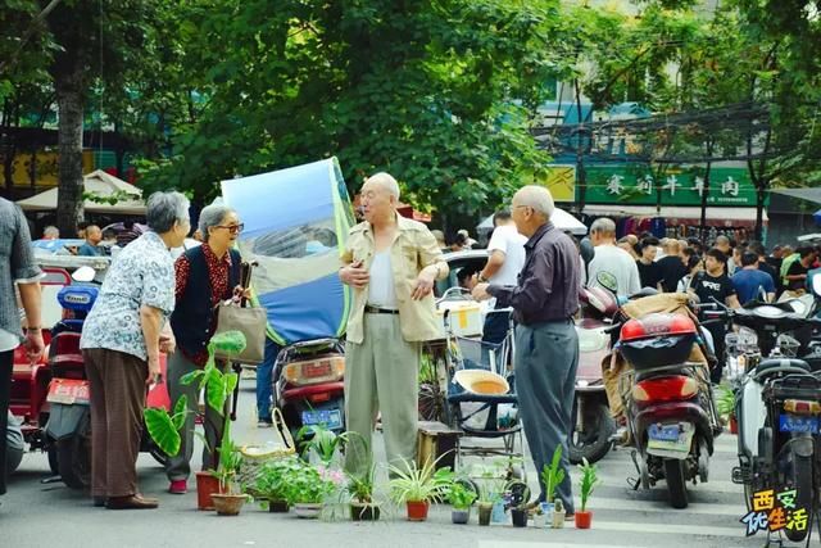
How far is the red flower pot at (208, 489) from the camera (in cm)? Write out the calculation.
Endpoints: (207, 471), (209, 510)
Physical span ≈ 22.9 cm
Span in the image = √((209 − 207)² + (510 − 471)²) = 39 px
Focal length ≈ 2560 px
Depth = focal length × physical span ÷ span in the image = 2560 × 22.9 ÷ 39 = 1503.2 cm
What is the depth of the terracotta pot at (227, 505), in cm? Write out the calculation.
Endpoints: (211, 499), (246, 499)
Physical span ≈ 20.0 cm
Span in the image = 246 − 211 = 35 px
Depth = focal length × physical span ÷ span in the image = 2560 × 20.0 ÷ 35 = 1462.9 cm
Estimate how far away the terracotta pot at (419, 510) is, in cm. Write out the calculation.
Endpoints: (405, 506), (429, 506)
Physical span ≈ 13.6 cm
Span in the image = 429 − 405 = 24 px
Depth = focal length × physical span ÷ span in the image = 2560 × 13.6 ÷ 24 = 1450.7 cm
